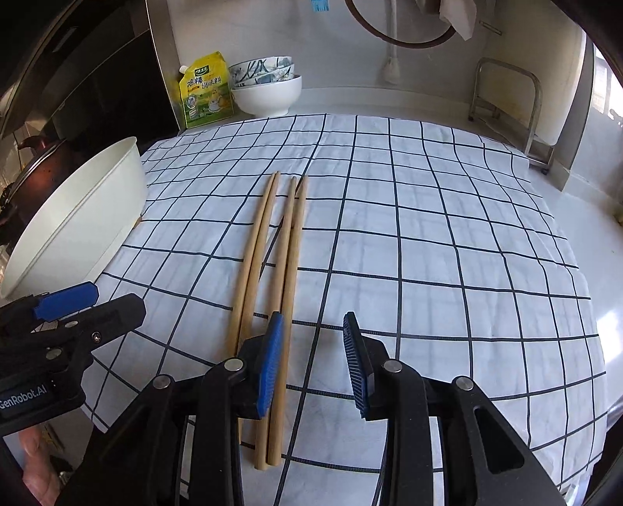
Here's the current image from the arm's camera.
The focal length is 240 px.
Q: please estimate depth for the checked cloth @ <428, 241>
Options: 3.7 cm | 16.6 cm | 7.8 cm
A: 16.6 cm
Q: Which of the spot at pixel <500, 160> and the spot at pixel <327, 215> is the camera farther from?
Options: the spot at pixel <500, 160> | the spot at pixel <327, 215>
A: the spot at pixel <500, 160>
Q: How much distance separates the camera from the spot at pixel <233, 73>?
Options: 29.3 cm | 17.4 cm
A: 29.3 cm
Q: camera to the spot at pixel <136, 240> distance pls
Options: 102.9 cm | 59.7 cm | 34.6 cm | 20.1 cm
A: 20.1 cm
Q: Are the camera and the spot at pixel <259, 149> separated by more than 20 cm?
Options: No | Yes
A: Yes
